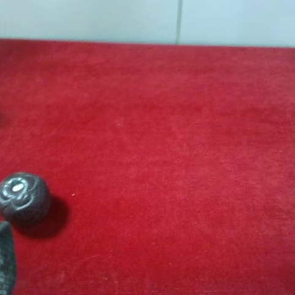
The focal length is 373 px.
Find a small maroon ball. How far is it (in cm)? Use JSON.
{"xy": [22, 197], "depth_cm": 39.8}
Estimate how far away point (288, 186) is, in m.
0.463
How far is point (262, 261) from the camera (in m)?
0.402
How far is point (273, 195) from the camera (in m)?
0.454
